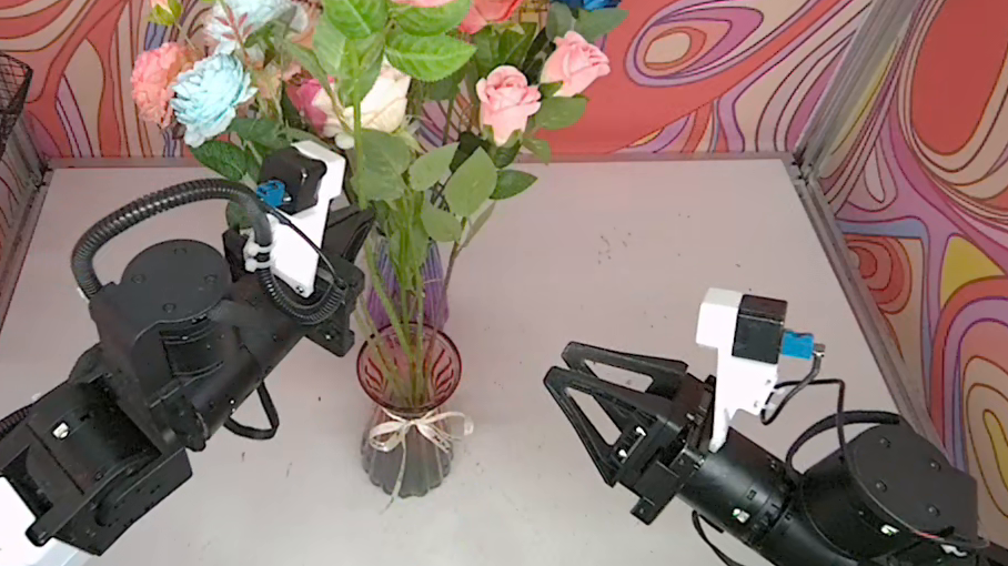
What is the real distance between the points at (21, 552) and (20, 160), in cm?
93.8
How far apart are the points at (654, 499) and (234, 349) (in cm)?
26.7
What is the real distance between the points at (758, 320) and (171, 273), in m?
0.329
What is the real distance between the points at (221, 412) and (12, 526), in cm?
12.2
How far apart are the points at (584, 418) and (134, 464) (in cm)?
27.9
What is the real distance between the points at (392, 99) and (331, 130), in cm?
5.8
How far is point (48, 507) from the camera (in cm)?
42.2
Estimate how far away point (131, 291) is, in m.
0.422
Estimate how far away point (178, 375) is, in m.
0.442
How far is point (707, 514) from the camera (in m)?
0.508
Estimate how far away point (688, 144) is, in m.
1.287
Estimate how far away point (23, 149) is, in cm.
121.3
